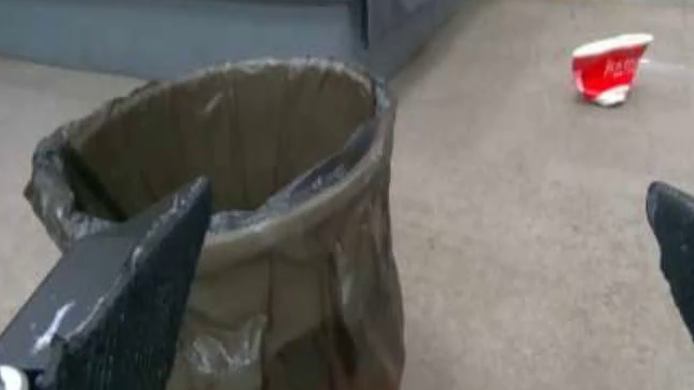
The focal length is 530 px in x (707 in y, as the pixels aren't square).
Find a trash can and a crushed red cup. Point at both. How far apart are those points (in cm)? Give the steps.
Trash can: pixel (292, 324), depth ~ 32.8 cm
Crushed red cup: pixel (605, 66), depth ~ 93.6 cm
Difference across the image ~ 52.1 cm
Depth difference = 93.6 - 32.8 = 60.8 cm
Straight-line distance = sqrt(difference across the image**2 + depth difference**2) = sqrt(52.1**2 + 60.8**2) = 80.1 cm
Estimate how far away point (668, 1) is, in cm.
135.0
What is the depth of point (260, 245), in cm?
29.5
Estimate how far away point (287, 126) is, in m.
0.49
